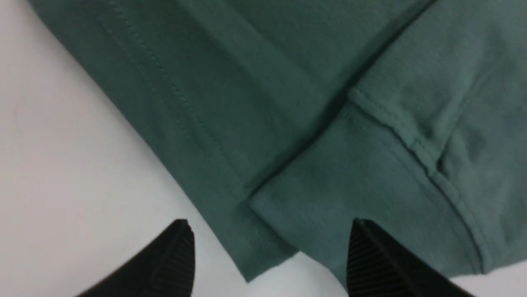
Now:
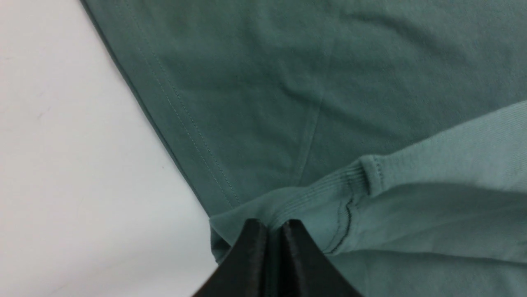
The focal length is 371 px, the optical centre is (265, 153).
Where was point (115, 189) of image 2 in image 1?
out of view
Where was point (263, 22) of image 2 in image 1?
out of view
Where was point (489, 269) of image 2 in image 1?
out of view
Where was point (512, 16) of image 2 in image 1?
out of view
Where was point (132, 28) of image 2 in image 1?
out of view
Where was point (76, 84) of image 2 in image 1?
out of view
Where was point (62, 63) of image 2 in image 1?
out of view
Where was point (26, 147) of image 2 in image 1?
out of view
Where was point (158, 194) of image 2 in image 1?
out of view
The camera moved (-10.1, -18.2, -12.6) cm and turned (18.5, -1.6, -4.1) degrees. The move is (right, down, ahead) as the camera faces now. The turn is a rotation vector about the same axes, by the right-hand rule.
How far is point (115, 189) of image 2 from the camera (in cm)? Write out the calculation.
In image 1: out of view, so can't triangulate
Estimated depth ≈ 23.5 cm
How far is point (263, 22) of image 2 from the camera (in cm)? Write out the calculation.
In image 1: out of view, so can't triangulate
Estimated depth ≈ 21.1 cm
